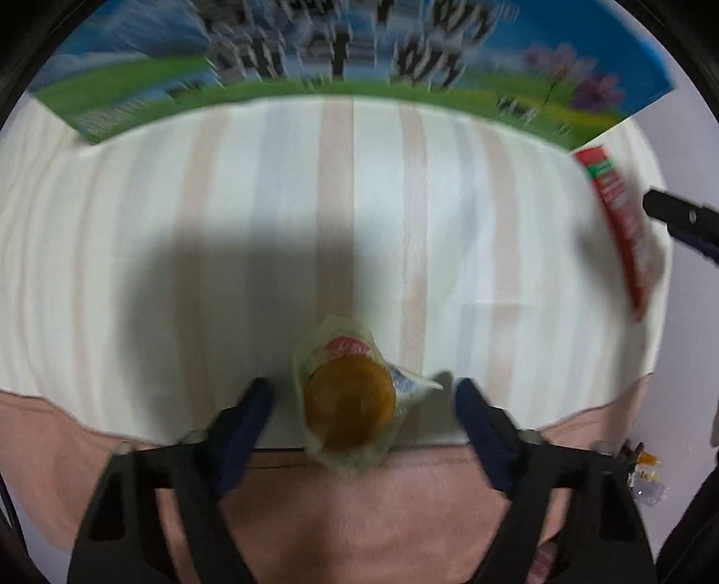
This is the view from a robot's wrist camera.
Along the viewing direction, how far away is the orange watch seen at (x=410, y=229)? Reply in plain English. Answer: I can't find the orange watch in this picture.
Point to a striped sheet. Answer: (x=224, y=216)
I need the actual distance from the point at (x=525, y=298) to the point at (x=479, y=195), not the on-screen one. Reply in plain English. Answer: The estimated distance from the point at (x=479, y=195) to the point at (x=525, y=298) is 0.061 metres.
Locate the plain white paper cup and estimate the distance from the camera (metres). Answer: I don't see any plain white paper cup in this image.
